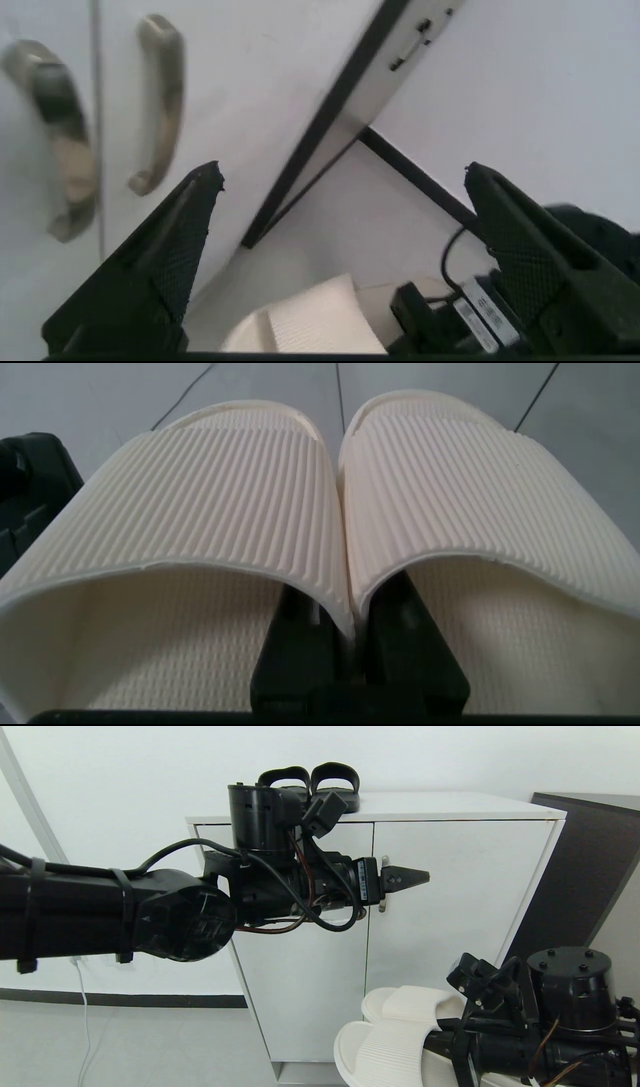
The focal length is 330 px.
real distance the point at column 283, row 261 to the point at column 269, row 287: 8.0 centimeters.
depth at the point at column 269, row 287: 78.6 centimeters.
the point at column 283, row 261 depth value: 84.2 centimeters.
